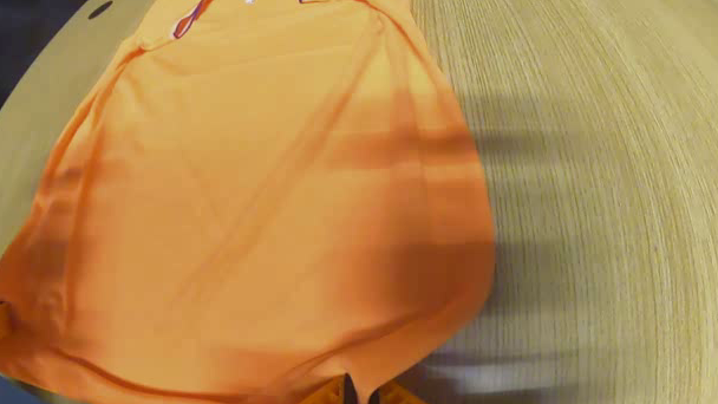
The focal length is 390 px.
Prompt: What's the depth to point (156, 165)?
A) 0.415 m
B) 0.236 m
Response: B

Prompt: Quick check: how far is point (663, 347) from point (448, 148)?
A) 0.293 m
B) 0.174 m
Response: B

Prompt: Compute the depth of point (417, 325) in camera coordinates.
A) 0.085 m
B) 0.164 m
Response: B

